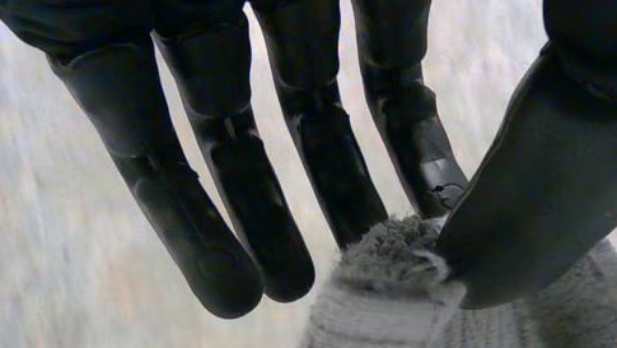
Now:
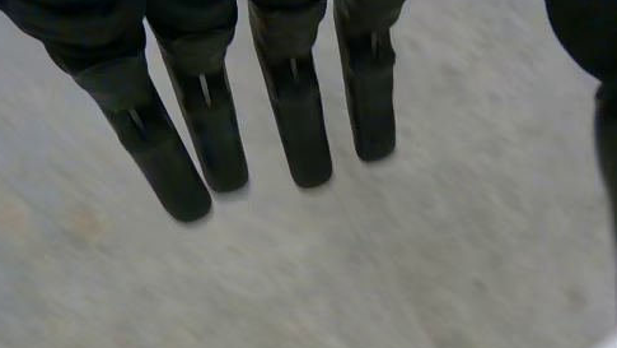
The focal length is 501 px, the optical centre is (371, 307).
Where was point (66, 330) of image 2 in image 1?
[209, 347]
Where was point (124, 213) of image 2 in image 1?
hidden
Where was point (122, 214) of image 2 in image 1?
hidden
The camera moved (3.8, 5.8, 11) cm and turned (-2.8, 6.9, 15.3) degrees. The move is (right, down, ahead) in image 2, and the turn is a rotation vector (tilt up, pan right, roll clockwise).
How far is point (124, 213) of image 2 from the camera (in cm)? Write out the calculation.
In image 1: hidden, so can't triangulate
Depth: about 49.5 cm
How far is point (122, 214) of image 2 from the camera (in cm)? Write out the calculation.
In image 1: hidden, so can't triangulate
Depth: about 49.5 cm
